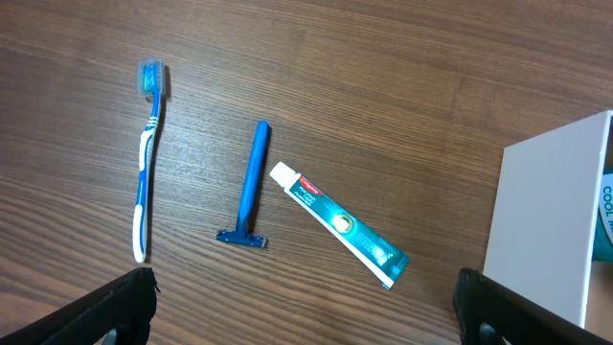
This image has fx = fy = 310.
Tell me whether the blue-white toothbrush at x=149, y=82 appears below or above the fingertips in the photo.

In the photo, the blue-white toothbrush at x=149, y=82 is above the fingertips.

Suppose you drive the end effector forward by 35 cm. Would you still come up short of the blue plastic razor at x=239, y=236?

nope

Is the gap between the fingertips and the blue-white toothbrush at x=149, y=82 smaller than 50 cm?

yep

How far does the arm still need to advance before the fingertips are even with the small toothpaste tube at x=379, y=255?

Something like 139 mm.

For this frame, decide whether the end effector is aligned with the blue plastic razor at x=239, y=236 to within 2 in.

nope

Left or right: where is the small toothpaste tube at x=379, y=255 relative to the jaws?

The small toothpaste tube at x=379, y=255? right.

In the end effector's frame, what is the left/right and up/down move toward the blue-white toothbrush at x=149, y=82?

To line the gripper up with the blue-white toothbrush at x=149, y=82 in its own frame, it should move 147 mm to the left and 21 mm up.

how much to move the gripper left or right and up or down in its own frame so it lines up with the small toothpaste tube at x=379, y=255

Go 63 mm to the right and 109 mm down.

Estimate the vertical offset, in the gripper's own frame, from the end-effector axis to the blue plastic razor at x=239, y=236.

The up/down offset of the blue plastic razor at x=239, y=236 from the tool axis, in the gripper's own frame, is 94 mm down.

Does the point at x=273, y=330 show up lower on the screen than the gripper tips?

Yep.

